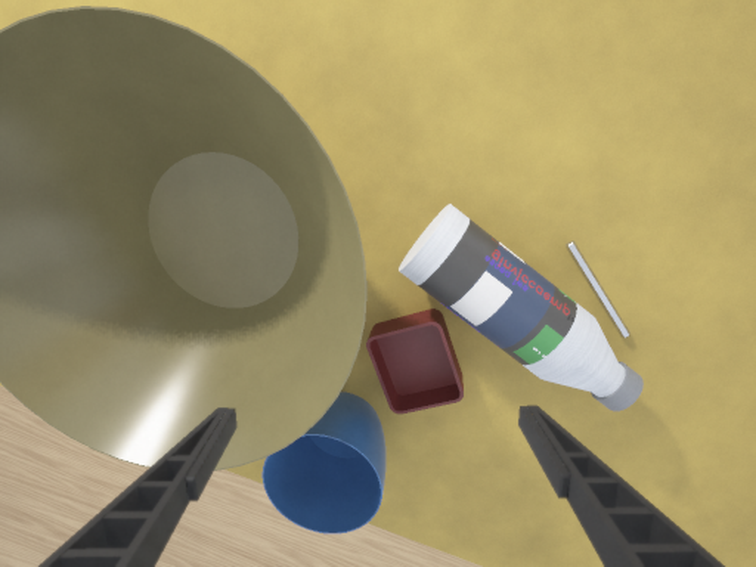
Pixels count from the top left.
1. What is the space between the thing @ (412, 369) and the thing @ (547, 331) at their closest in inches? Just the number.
0.6
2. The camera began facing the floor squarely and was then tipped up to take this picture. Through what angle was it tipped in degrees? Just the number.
21
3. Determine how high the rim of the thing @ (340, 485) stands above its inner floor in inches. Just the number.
2.6
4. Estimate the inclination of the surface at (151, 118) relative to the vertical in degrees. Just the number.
34
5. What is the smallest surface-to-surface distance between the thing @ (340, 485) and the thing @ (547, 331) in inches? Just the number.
4.1
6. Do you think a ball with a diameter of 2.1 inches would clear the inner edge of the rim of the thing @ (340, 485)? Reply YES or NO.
YES.
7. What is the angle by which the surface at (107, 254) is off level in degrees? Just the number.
56
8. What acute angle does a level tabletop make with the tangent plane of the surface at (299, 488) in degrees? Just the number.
85
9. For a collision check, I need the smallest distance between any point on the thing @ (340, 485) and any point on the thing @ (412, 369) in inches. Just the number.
0.6
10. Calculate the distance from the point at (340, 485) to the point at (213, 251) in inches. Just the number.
8.2
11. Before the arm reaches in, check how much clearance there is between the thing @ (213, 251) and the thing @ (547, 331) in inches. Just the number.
1.7
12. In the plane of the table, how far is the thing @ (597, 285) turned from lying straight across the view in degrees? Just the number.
54
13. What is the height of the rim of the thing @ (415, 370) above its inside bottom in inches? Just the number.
0.8
